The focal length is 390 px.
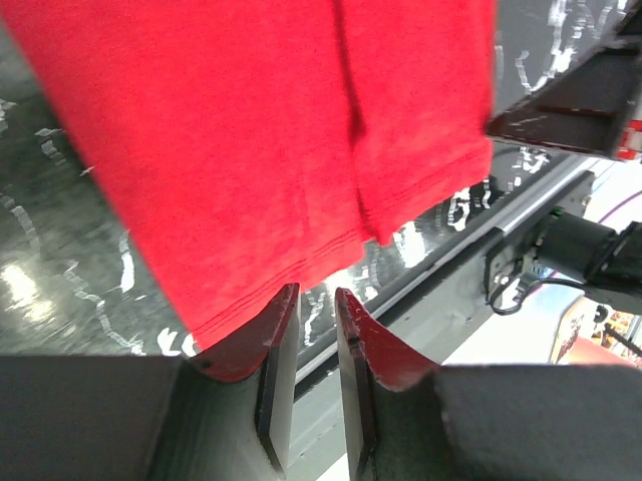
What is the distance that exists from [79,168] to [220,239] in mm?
67

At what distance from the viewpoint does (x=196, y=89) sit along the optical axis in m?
0.159

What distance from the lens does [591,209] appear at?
0.512m

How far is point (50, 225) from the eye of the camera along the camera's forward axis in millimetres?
151

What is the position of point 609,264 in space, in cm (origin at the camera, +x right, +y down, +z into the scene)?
(27.4, 1.9, 36.9)

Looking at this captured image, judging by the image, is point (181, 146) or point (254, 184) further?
point (254, 184)

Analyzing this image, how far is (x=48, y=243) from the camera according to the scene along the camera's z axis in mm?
153

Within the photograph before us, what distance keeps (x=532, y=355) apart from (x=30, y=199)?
0.698m

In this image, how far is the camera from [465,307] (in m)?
0.401

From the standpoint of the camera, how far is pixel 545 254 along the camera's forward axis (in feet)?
1.366

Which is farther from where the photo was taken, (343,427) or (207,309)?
(343,427)

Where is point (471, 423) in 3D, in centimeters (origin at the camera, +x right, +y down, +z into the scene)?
(1.2, 1.4, 3.1)

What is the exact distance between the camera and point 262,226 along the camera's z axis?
0.205 metres

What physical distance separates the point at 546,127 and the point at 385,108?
0.109 meters

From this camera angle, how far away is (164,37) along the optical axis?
0.143 metres

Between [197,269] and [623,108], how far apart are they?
0.243m

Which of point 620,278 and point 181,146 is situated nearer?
point 181,146
